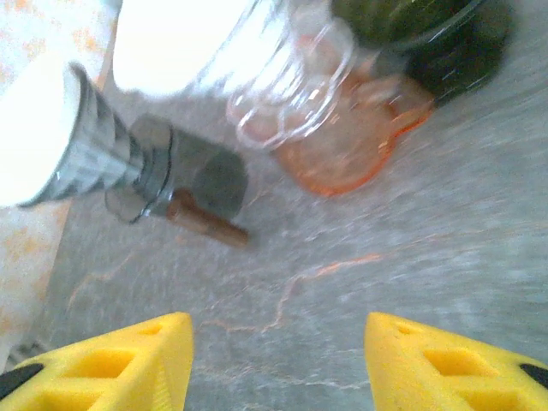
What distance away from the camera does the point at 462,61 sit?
23.4cm

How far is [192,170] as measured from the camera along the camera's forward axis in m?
0.28

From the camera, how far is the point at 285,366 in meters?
0.27

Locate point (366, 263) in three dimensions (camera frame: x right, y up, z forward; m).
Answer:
(0.067, -0.045, 0.250)

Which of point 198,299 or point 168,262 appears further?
point 168,262

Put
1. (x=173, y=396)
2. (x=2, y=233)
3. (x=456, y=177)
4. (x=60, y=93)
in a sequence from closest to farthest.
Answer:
(x=173, y=396) → (x=60, y=93) → (x=456, y=177) → (x=2, y=233)

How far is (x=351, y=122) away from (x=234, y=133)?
0.19 meters

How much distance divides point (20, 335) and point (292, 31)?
715mm

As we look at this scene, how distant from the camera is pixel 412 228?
23.7 cm

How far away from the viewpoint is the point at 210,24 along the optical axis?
133 millimetres

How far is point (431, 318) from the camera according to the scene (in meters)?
0.22

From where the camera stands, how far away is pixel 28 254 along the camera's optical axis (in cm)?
61.1

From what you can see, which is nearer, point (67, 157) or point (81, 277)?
point (67, 157)

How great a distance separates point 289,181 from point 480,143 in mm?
155

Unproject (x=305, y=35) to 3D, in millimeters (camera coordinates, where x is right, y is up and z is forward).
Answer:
(17, 101, 200)

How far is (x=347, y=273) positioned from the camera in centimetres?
25.8

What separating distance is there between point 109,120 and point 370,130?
0.595 ft
